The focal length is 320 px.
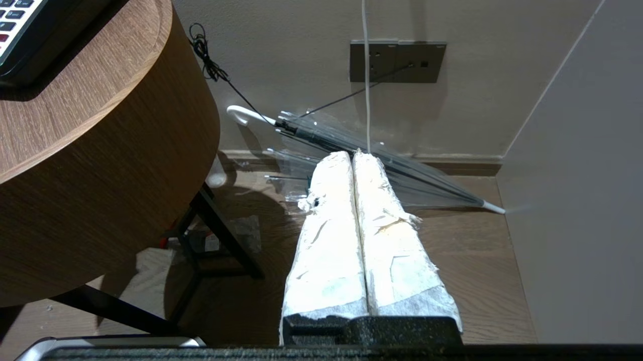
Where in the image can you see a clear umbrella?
(382,160)

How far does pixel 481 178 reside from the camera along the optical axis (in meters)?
0.89

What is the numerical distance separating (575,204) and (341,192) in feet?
2.09

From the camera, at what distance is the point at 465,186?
2.914 feet

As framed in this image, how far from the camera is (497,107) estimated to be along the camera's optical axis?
70.7cm

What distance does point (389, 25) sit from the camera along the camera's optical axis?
56.7 cm

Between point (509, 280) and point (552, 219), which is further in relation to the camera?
point (509, 280)

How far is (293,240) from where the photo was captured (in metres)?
0.85

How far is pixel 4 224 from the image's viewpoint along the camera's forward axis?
0.24 meters

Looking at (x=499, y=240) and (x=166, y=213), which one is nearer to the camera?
(x=166, y=213)

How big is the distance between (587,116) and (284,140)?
60.0 centimetres

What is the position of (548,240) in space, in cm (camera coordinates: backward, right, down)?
(-64.0, 44.7, 11.6)

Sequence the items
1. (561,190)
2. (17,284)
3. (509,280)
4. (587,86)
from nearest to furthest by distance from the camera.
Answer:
(17,284), (587,86), (561,190), (509,280)

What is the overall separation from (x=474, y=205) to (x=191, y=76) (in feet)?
2.42

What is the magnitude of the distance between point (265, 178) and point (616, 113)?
76.9 cm

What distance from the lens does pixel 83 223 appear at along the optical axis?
284 millimetres

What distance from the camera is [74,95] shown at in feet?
0.92

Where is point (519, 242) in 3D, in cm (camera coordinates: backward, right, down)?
(-75.5, 45.8, 14.3)
